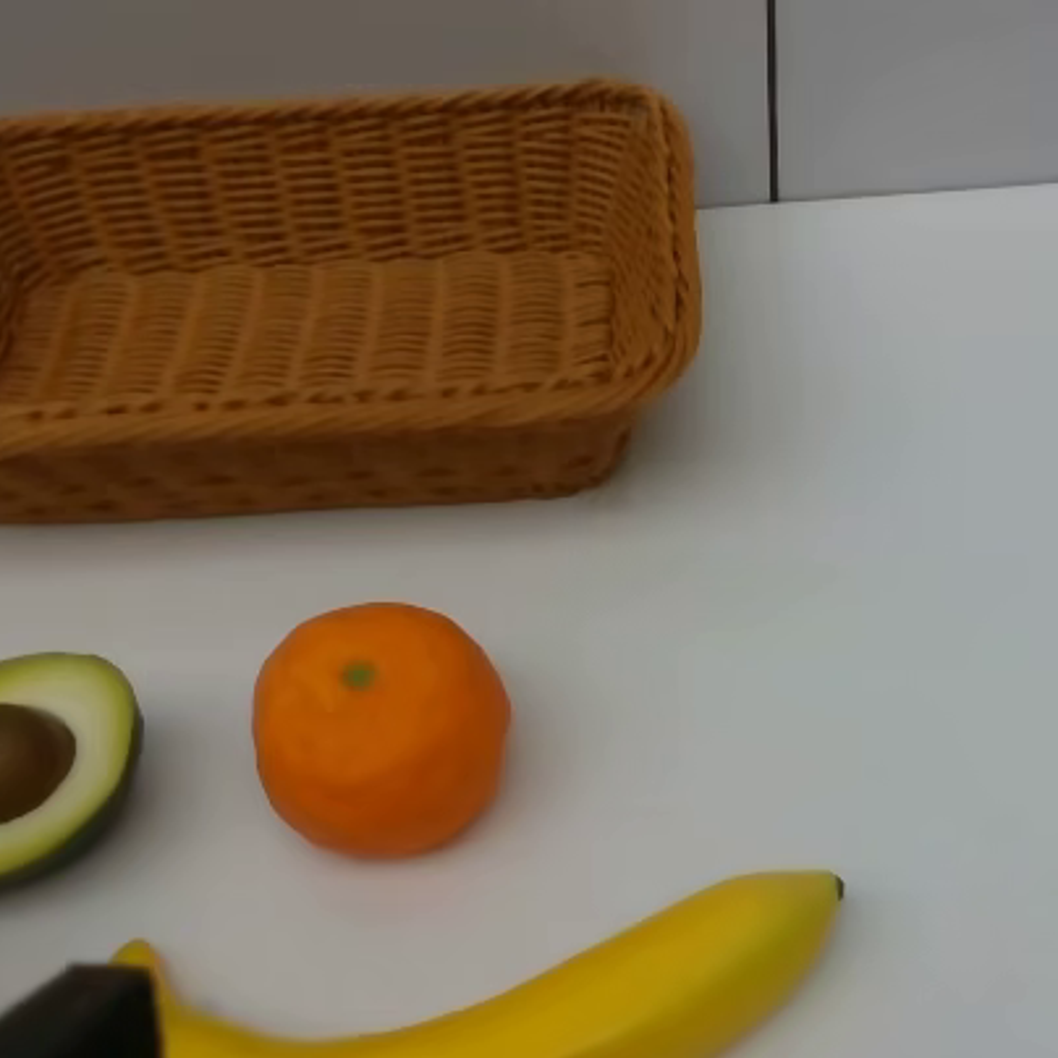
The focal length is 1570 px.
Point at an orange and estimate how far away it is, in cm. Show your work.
Position in the image: (375, 705)
Edges: (382, 603), (382, 857)
Apparent size = 857 - 603 = 254 px
Actual size ≈ 7.2 cm
Depth = focal length × actual size / apparent size = 1570 × 7.2 / 254 = 44.5 cm
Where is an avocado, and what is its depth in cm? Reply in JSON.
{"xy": [3, 773], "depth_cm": 42.9}
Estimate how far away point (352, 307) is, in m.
0.643
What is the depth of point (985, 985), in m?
0.425
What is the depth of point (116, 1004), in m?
0.110
